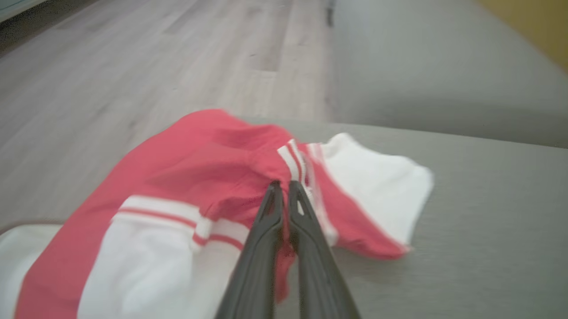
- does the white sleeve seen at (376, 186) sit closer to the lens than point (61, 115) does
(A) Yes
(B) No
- A
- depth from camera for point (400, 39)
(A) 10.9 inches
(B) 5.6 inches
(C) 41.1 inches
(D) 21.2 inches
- D
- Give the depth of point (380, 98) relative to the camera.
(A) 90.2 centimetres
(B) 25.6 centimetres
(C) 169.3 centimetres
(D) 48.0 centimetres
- D
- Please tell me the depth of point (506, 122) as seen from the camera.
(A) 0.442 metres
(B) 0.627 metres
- A
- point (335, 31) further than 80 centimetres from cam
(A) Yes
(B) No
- A
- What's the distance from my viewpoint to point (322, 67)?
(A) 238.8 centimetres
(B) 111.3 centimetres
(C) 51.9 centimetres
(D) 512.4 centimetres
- B
